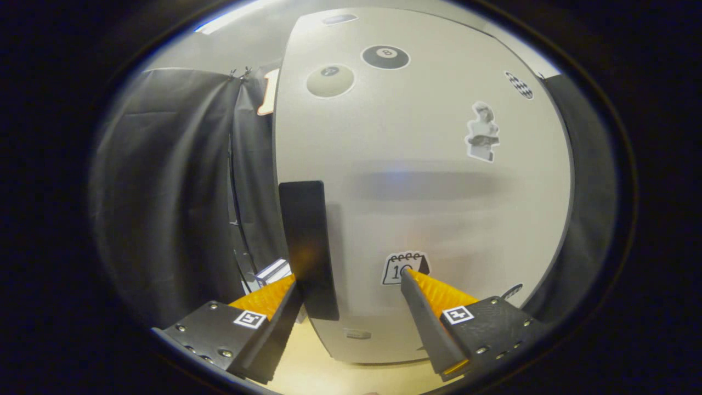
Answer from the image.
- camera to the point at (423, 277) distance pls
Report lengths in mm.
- That's 121 mm.
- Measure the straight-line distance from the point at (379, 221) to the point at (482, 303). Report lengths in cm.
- Roughly 9.9 cm in a straight line.
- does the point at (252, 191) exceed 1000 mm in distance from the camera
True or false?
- False.
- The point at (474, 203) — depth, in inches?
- About 5.0 in from the camera.
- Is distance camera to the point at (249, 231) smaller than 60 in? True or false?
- True.
